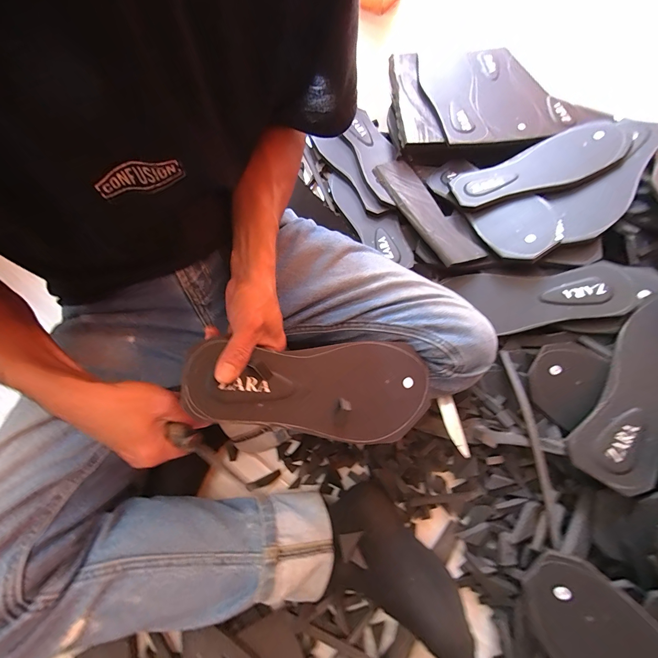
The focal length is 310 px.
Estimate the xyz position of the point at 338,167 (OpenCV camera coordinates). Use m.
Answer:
(0.017, -0.307, 0.586)

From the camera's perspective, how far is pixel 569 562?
32.6 cm

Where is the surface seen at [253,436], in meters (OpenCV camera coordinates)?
(-0.100, 0.143, 0.410)

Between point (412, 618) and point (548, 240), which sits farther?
point (548, 240)

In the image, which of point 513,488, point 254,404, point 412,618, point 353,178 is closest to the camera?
point 254,404

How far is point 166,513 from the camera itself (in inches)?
13.17

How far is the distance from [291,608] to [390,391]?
11.92 inches

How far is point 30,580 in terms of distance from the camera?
0.845ft

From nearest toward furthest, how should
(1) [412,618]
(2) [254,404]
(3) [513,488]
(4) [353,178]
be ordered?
(2) [254,404]
(1) [412,618]
(3) [513,488]
(4) [353,178]

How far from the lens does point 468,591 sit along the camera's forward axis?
38.1 cm

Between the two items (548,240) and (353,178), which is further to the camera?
(353,178)

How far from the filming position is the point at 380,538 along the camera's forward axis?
0.35 meters

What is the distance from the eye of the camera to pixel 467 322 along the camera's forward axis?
1.149ft

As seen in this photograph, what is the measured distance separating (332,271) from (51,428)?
34.8 centimetres

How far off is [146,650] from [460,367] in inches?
19.72

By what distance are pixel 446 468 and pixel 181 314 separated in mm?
404

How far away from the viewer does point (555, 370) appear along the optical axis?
0.41 m

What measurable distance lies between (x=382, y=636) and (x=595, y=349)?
44.4 cm

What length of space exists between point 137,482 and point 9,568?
16.9cm

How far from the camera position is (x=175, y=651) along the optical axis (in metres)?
0.36

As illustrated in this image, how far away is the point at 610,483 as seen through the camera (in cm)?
34.4

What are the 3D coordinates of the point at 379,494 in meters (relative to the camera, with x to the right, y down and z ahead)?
(0.061, 0.201, 0.374)
